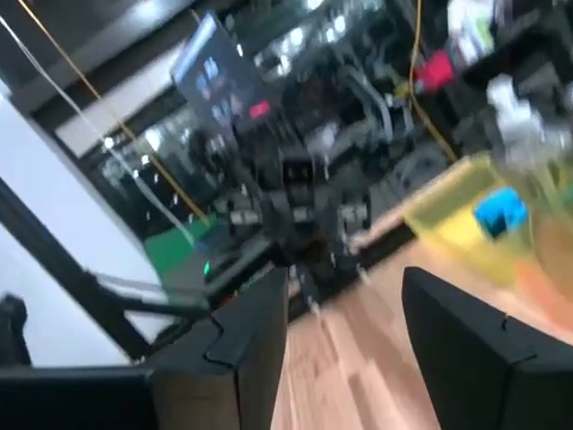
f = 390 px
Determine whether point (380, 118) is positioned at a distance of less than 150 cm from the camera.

No.

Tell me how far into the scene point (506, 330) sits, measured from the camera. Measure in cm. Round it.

Its depth is about 7 cm.

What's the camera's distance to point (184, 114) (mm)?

Point (184, 114) sits about 3589 mm away.

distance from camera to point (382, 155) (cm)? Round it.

Close to 344 cm.

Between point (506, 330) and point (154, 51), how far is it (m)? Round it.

That's roughly 3.83 m.

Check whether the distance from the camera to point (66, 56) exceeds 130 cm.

Yes.

